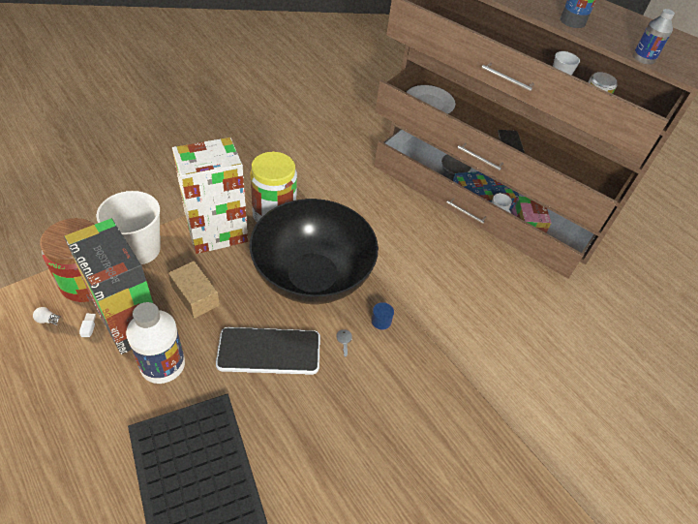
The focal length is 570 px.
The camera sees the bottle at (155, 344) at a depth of 28.5 inches.
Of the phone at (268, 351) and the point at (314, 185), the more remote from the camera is the point at (314, 185).
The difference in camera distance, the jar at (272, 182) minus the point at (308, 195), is -50.3 inches.
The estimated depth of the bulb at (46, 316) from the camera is 32.4 inches.
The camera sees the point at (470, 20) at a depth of 75.5 inches.
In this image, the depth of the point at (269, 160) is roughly 36.5 inches.
